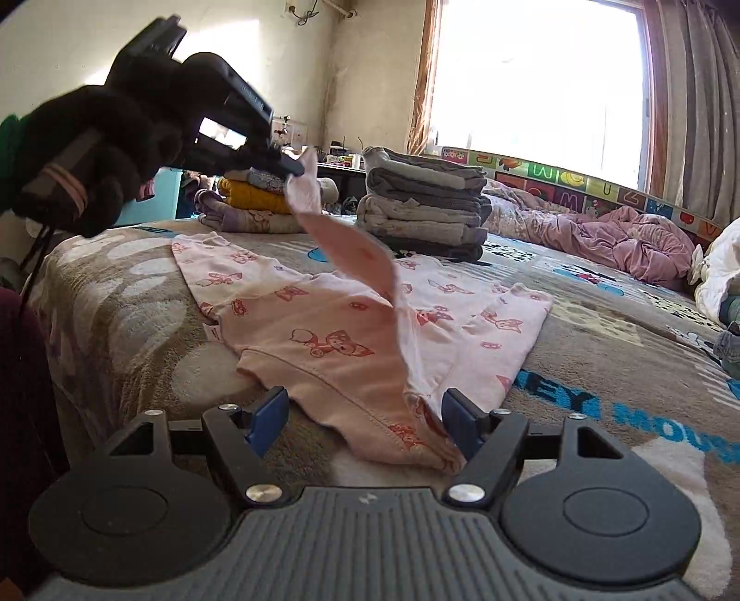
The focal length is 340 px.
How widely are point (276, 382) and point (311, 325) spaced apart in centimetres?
7.3

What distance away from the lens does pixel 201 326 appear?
227mm

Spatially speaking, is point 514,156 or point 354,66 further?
point 354,66

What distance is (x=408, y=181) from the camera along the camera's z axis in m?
0.589

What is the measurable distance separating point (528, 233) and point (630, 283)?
1.884 feet

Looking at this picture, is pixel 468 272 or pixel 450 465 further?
pixel 468 272

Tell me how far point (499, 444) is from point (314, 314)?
0.681 ft

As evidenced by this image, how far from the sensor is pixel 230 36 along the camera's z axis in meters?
1.387

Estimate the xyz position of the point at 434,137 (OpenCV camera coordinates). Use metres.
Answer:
(0.423, -1.075, 1.895)

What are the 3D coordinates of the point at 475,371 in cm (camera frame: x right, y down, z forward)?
(7.1, 3.8, 21.3)

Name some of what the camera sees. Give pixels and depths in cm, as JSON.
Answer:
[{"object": "bed", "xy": [601, 333], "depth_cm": 33.1}]

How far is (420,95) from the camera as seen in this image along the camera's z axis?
182.1cm

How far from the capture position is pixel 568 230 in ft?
4.110

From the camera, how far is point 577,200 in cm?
145.9

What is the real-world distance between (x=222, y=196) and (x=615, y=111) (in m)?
2.012

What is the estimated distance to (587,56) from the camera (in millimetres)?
1239

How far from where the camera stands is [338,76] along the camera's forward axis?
6.838ft
